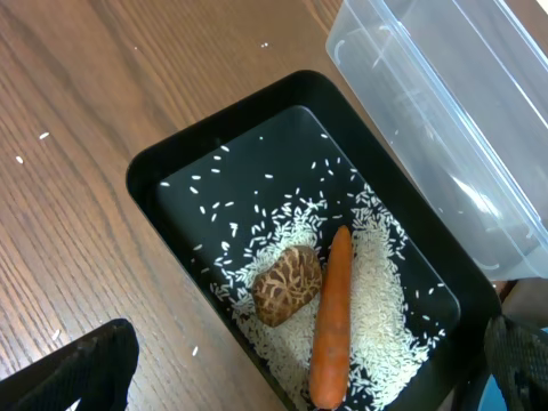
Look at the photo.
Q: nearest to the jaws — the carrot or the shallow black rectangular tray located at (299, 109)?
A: the carrot
